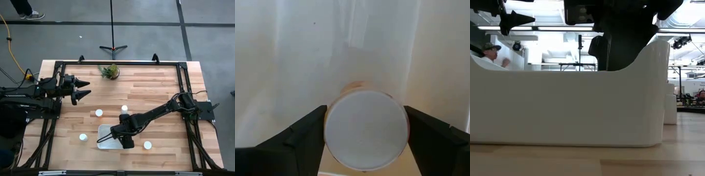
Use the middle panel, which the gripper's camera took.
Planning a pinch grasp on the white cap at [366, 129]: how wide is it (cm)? 4
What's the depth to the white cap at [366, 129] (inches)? 3
